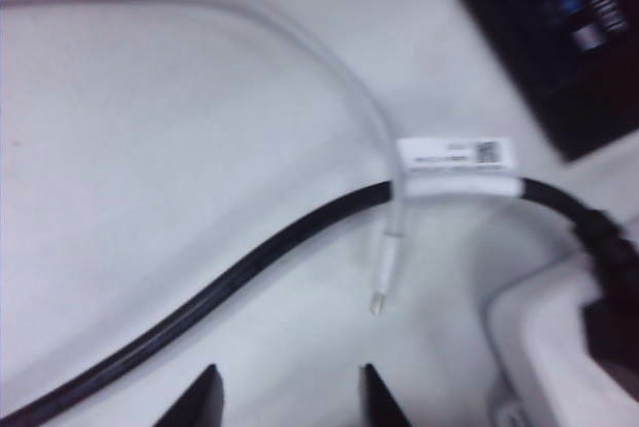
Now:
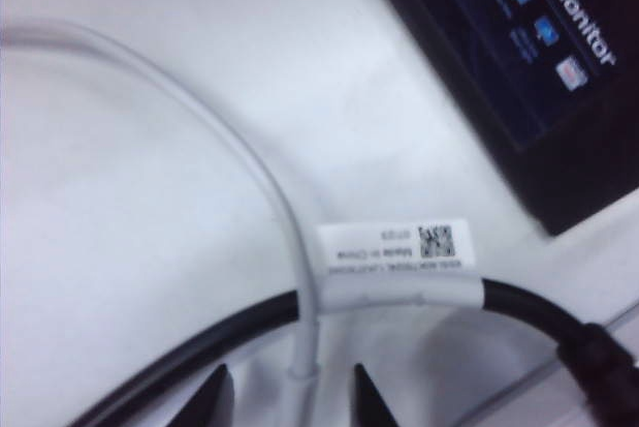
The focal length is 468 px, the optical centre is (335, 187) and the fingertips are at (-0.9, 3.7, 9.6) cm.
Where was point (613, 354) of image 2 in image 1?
[609, 228]
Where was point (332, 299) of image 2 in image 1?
[415, 188]
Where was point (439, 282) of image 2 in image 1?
[491, 177]
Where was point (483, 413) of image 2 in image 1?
[515, 284]
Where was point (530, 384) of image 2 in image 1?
[550, 265]
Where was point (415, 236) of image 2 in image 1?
[473, 147]
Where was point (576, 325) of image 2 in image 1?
[585, 210]
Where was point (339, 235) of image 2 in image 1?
[416, 145]
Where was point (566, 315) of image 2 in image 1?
[578, 204]
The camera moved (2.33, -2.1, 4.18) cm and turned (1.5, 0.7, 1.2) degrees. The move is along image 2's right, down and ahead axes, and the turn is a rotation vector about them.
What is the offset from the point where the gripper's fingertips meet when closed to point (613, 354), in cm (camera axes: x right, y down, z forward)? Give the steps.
Same point in image 1: (609, 228)
Lens distortion: small
Corrected for the turn = (609, 228) rotated by (-1.5, -0.7, -1.2) degrees = (603, 234)
Disparity in y = 234 - 354 = -120 px
Pixels from centre = 234 - 187 = 47 px
Depth = (focal length * move down - pixels from centre * move ahead) / disparity = (468 * (-2.1) - 47 * 4.18) / (-120) = (-982.8 - 196.46) / (-120) = -1179.26 / (-120) = 9.8 cm
Right of the camera = (x - centre x) * depth / focal length = (613 - 335) * 9.8 / 468 = 5.8 cm
Down from the camera = (y - centre y) * depth / focal length = (354 - 187) * 9.8 / 468 = 3.5 cm
From the fingertips = (right, down, depth) - fingertips = (5.8, 3.5, 9.8) - (-0.9, 3.7, 9.6) = (6.7, -0.2, 0.2) cm
Is that point where the fingertips would close? no
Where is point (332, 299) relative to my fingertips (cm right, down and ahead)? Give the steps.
Same point in image 1: (415, 188)
Lens distortion: small
Corrected for the turn = (415, 188) rotated by (-1.5, -0.7, -1.2) degrees = (409, 199)
Disparity in y = 199 - 299 = -100 px
Pixels from centre = 199 - 187 = 12 px
Depth = (focal length * move down - pixels from centre * move ahead) / disparity = (468 * (-2.1) - 12 * 4.18) / (-100) = (-982.8 - 50.16) / (-100) = -1032.96 / (-100) = 10.3 cm
Right of the camera = (x - centre x) * depth / focal length = (332 - 335) * 10.3 / 468 = -0.1 cm
Down from the camera = (y - centre y) * depth / focal length = (299 - 187) * 10.3 / 468 = 2.5 cm
From the fingertips = (right, down, depth) - fingertips = (-0.1, 2.5, 10.3) - (-0.9, 3.7, 9.6) = (0.8, -1.2, 0.7) cm
Is that point where the fingertips would close? maybe
